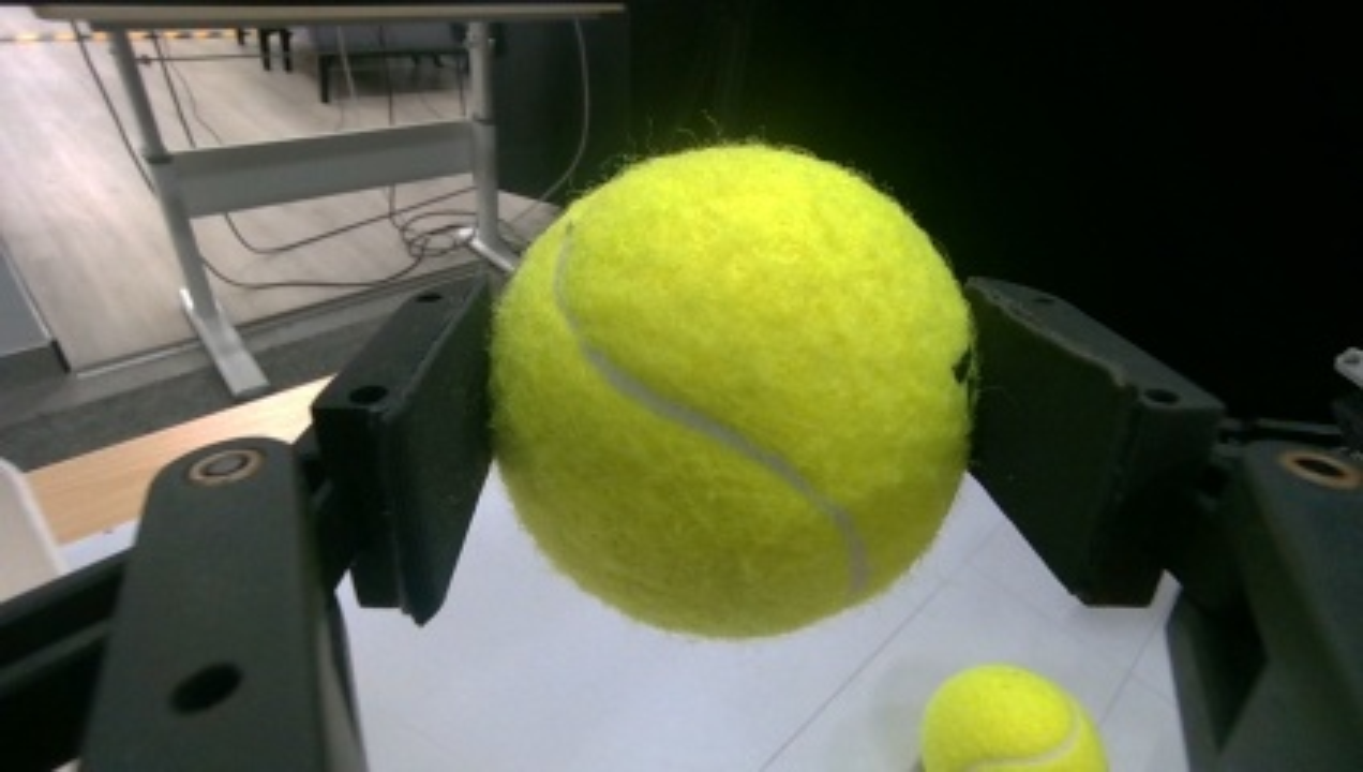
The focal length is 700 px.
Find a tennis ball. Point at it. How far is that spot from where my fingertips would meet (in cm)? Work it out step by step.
Where the fingertips would meet: pixel (711, 356), depth ≈ 10.8 cm
Tennis ball: pixel (1004, 722), depth ≈ 25.6 cm
Ahead = object depth − fingertip depth = 25.6 − 10.8 = 14.8 cm
Right of the fingertips ≈ 11.5 cm
Down from the fingertips ≈ 12.9 cm
Distance = √(ahead² + right² + down²) = √(14.8² + 11.5² + 12.9²) = 22.8 cm
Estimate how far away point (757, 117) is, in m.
1.519
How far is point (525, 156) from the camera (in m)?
2.064
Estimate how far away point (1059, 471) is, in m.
0.080
